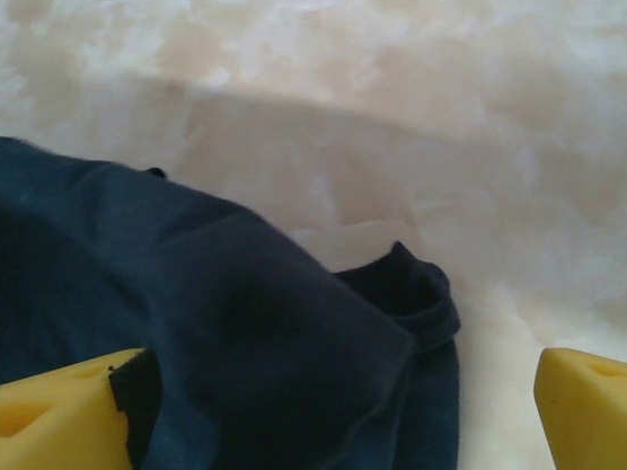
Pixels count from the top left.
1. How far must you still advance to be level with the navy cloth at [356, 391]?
about 1.8 cm
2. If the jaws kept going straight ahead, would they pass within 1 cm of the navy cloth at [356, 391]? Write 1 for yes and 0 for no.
0
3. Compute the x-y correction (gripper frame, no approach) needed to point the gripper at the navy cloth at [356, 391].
0.3 cm right, then 2.6 cm down
